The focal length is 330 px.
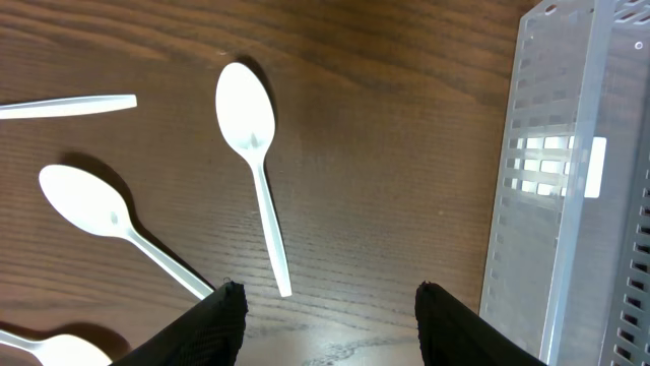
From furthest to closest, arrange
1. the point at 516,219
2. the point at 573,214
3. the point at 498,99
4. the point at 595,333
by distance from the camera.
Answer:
the point at 595,333 > the point at 498,99 > the point at 516,219 > the point at 573,214

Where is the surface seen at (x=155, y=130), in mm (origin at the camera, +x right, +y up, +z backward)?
(-121, 37, -231)

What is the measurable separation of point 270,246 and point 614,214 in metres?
0.264

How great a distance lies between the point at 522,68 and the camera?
0.224 meters

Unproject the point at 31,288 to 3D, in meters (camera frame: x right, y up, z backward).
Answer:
(-0.218, -0.077, -0.240)

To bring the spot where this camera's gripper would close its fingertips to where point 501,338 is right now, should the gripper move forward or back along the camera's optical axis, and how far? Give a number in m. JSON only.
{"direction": "back", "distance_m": 0.034}

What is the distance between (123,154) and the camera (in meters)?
0.232

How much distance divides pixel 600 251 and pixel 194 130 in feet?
1.049

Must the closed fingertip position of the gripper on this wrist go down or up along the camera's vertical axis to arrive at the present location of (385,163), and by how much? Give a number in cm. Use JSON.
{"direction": "up", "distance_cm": 4.9}

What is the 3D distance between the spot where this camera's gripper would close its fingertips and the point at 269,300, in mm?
169

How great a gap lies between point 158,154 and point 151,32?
83mm

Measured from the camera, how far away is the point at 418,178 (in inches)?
9.57

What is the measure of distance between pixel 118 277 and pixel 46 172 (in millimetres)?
87

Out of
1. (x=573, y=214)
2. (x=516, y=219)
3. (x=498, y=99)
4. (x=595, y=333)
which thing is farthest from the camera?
(x=595, y=333)

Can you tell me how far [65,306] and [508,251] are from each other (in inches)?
12.67

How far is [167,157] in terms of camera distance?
0.234m

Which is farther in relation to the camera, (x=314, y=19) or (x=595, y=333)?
(x=595, y=333)

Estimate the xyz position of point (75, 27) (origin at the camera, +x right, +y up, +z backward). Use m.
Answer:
(-0.171, 0.105, -0.221)

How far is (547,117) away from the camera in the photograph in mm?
186

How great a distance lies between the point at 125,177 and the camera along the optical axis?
0.767 ft

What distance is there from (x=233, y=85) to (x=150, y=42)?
2.55 inches

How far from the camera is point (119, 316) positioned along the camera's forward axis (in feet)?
0.806

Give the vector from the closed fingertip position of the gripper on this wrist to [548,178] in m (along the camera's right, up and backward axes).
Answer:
(0.123, 0.037, -0.086)

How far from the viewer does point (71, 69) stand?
0.224 metres

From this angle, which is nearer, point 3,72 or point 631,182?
point 3,72

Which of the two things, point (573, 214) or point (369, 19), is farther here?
point (369, 19)

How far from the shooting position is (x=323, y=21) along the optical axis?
227 millimetres
